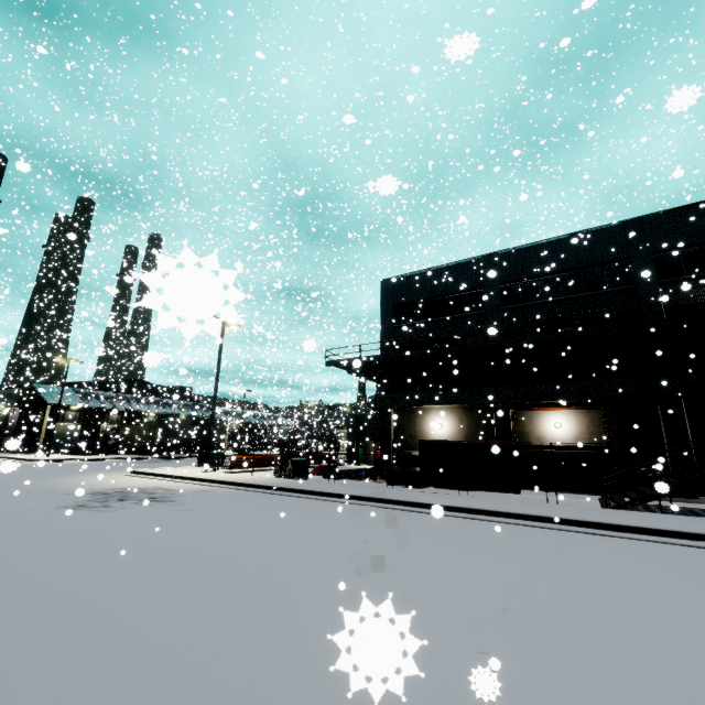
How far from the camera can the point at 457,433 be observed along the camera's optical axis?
23.2m

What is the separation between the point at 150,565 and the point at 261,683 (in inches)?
164

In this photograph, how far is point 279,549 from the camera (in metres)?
7.48

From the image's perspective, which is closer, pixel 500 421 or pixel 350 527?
pixel 350 527

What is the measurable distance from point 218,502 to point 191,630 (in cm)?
938

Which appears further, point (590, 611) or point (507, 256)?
point (507, 256)

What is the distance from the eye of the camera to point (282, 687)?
10.6ft

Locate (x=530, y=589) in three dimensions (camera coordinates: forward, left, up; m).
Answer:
(5.59, -2.82, -3.77)

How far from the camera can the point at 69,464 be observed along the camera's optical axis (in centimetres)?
2939

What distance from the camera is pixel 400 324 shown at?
89.4ft

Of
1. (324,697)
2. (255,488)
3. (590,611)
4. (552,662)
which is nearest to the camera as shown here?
(324,697)

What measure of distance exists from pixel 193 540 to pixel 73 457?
35.7 meters

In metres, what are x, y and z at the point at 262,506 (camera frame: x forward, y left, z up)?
(12.34, 3.14, -5.38)

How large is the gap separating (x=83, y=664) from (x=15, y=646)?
3.17 feet

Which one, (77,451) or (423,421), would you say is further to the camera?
(77,451)

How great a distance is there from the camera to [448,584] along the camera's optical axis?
5.75 metres

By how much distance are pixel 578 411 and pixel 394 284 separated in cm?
1534

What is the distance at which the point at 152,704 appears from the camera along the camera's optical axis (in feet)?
9.82

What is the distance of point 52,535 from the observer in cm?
810

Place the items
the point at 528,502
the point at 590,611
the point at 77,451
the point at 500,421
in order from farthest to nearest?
the point at 77,451, the point at 500,421, the point at 528,502, the point at 590,611

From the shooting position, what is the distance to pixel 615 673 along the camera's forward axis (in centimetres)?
355

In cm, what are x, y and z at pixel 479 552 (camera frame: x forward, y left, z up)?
(754, -272, -427)

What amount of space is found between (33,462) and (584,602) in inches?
1583
